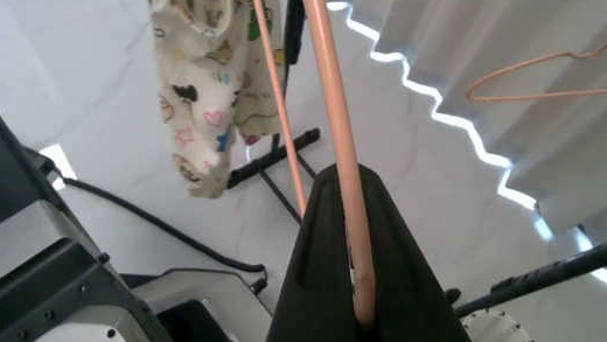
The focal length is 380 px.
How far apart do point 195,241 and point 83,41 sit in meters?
0.947

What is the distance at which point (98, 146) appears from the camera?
1293 mm

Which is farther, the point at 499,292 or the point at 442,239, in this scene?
the point at 442,239

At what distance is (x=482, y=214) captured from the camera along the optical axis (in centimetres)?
130.9

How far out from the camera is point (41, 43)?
146.9 cm

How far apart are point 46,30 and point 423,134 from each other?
4.977ft

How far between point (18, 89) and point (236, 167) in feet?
2.741

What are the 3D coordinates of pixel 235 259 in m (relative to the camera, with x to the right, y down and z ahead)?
(-0.209, 0.272, 1.157)

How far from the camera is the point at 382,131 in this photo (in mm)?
1442

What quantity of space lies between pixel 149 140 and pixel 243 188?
0.372 meters

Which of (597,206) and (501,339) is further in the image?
(597,206)

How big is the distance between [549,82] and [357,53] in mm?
780

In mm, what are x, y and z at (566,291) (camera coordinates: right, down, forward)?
(874, 399, 1207)

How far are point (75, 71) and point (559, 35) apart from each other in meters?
1.559

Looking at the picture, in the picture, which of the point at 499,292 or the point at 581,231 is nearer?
the point at 499,292

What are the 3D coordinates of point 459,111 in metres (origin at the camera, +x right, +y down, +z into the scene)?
(0.575, -0.220, 1.386)

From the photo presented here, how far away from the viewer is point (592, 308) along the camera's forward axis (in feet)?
3.876

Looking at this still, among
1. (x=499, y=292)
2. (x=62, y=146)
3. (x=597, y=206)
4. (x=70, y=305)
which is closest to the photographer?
(x=70, y=305)

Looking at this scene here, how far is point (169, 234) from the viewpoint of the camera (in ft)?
3.830

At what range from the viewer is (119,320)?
13.53 inches

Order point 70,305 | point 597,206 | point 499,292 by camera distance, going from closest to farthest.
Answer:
point 70,305, point 499,292, point 597,206

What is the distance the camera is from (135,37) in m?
1.527

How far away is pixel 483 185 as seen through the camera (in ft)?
4.421
